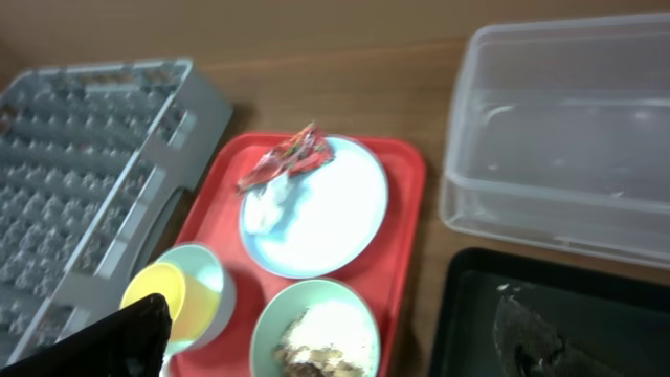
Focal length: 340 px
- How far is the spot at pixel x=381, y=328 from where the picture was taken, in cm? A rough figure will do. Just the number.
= 33
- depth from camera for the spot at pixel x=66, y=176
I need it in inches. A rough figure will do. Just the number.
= 23
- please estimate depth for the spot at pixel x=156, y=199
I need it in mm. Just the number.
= 455
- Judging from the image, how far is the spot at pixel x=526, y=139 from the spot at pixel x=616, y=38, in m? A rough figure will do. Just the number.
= 0.11
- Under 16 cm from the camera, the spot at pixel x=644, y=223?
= Nope.
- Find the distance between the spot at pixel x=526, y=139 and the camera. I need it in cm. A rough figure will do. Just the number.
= 37
